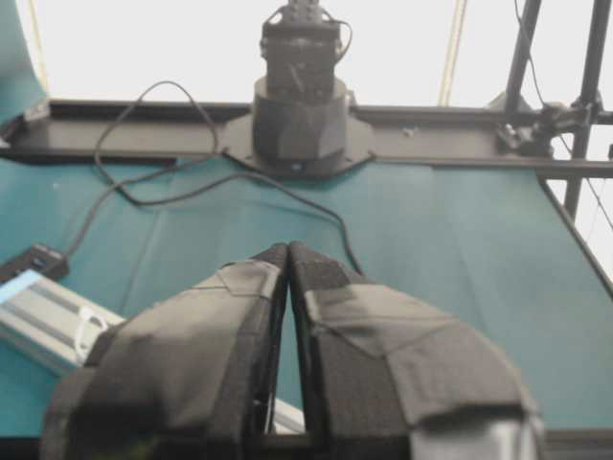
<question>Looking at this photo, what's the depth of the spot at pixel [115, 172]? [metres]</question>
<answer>It's 0.817 m away.</answer>
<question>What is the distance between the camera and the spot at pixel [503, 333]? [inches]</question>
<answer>Looks like 21.9 in.</answer>
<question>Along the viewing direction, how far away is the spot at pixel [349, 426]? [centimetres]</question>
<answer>The depth is 8.2 cm.</answer>
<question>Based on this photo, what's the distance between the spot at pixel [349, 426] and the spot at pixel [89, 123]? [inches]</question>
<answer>It comes to 37.0 in.</answer>
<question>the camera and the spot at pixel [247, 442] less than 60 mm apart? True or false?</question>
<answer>False.</answer>
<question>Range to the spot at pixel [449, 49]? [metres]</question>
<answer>The camera is 1.548 m from the spot at pixel [449, 49].</answer>
